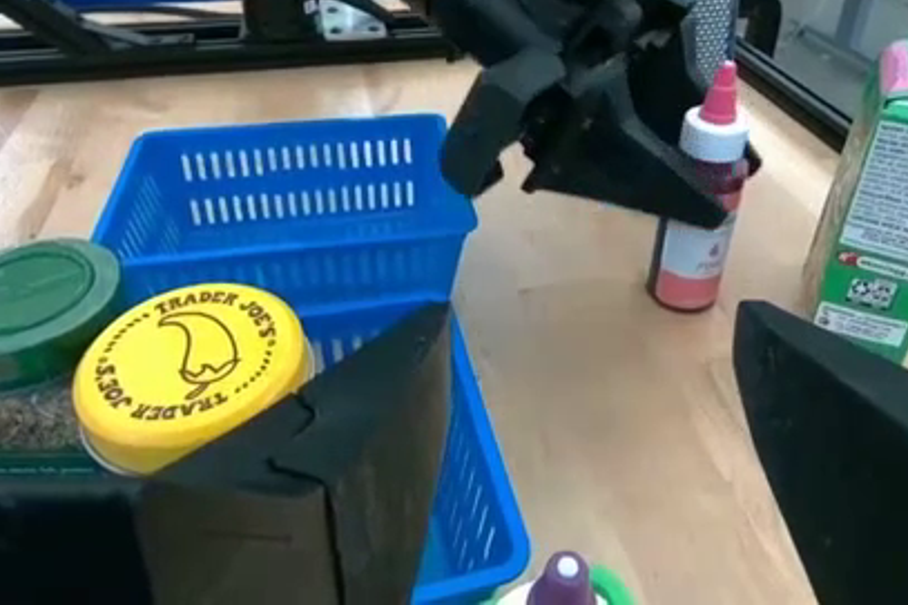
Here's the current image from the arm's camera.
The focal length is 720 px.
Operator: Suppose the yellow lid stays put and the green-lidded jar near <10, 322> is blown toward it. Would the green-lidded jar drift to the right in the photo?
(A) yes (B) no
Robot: A
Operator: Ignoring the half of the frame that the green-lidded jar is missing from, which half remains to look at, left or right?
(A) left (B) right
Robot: A
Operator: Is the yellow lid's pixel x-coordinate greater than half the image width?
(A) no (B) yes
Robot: A
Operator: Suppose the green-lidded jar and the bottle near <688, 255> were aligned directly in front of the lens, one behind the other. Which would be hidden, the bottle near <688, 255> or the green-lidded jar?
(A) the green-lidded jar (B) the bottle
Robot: B
